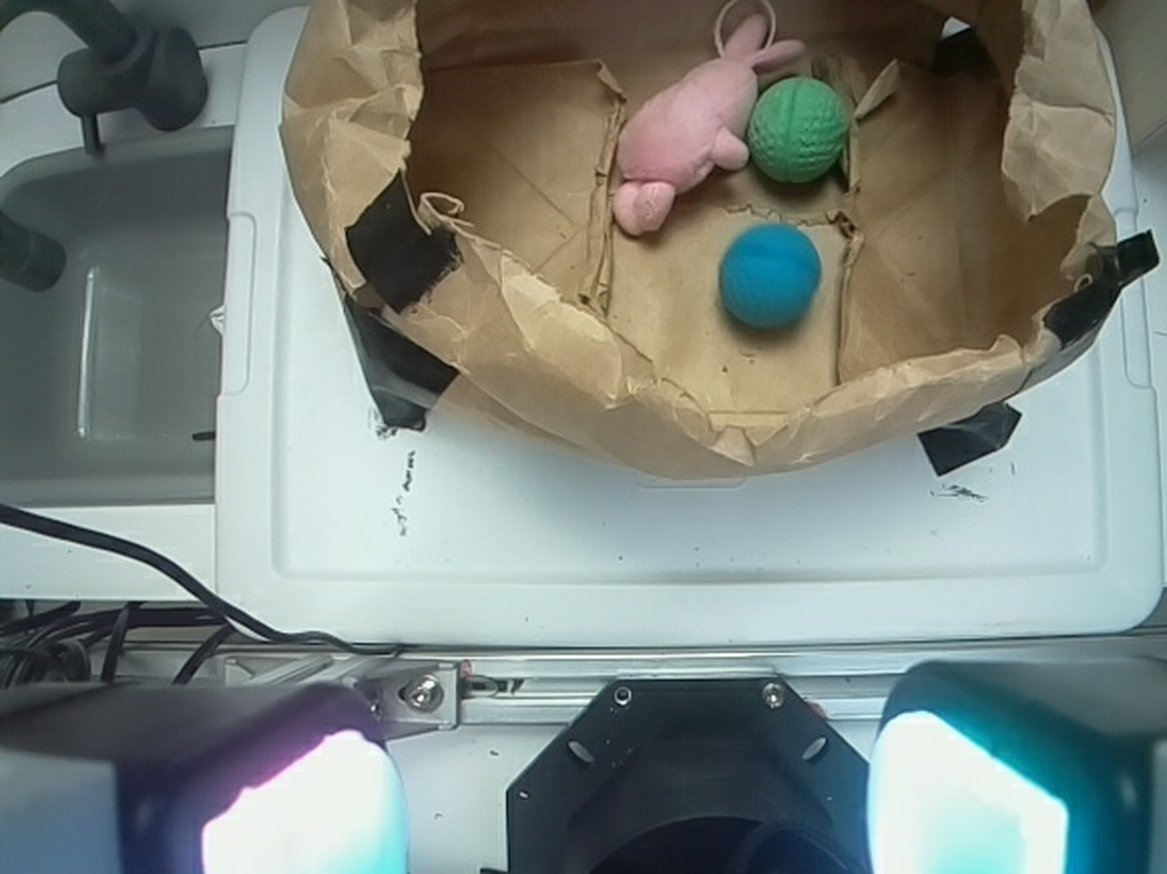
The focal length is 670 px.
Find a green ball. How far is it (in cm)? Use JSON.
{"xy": [798, 131], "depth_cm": 25.4}
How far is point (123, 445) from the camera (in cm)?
30.7
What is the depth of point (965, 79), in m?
0.272
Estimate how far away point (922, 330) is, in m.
0.282
